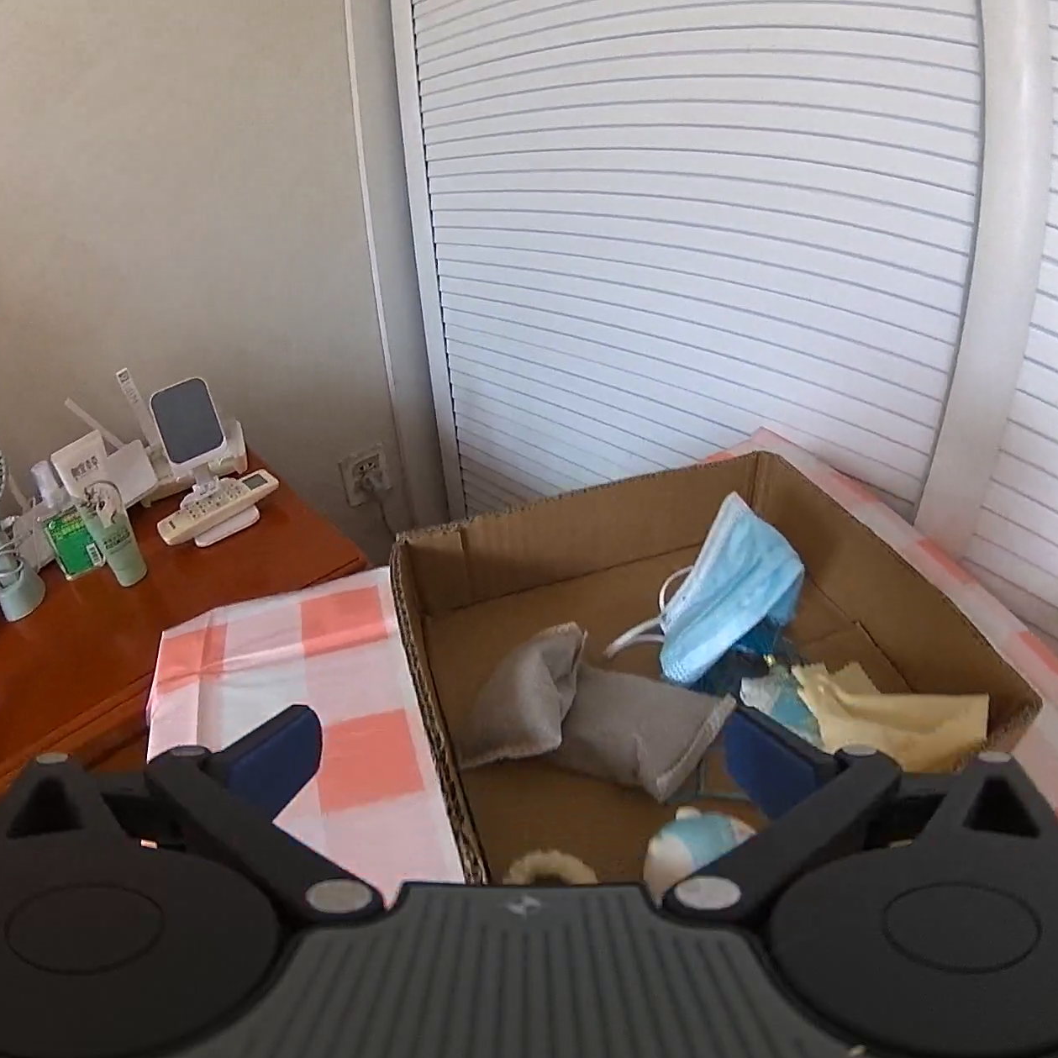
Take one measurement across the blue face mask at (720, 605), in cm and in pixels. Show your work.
Real size ≈ 9.0 cm
Endpoints: (665, 676), (778, 532)
Size in pixels = √((778 - 665)² + (676 - 532)²) = 183 px
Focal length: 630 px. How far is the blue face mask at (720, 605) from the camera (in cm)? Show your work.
Distance from the camera = focal length · real size / size in pixels = 630 · 9.0 / 183 = 31.0 cm
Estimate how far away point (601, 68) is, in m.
0.482
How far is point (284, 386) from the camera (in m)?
0.848
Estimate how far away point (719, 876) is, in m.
0.065
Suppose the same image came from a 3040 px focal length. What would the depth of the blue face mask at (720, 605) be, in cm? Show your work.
Distance from the camera = focal length · real size / size in pixels = 3040 · 9.0 / 183 = 149.5 cm
